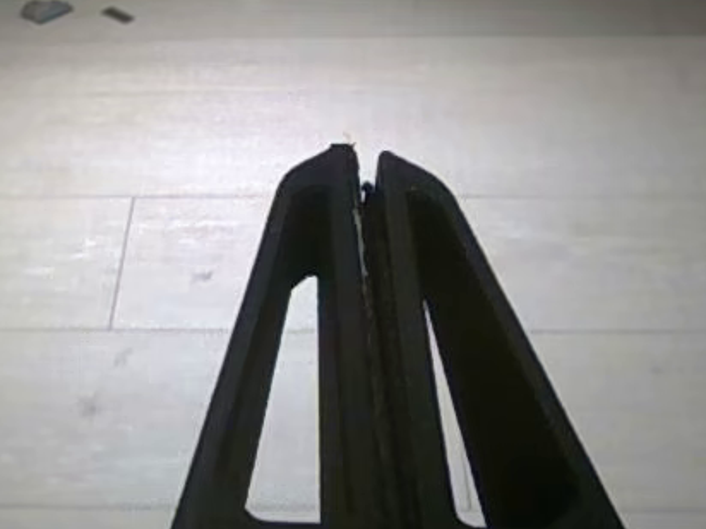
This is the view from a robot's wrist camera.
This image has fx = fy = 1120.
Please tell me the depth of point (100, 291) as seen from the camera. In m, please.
1.070 m
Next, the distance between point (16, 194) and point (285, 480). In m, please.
0.495 m
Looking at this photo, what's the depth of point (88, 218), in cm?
115.1 cm
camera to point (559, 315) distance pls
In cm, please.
106.2 cm
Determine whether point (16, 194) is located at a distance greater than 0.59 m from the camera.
yes
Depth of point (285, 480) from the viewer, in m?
0.879 m
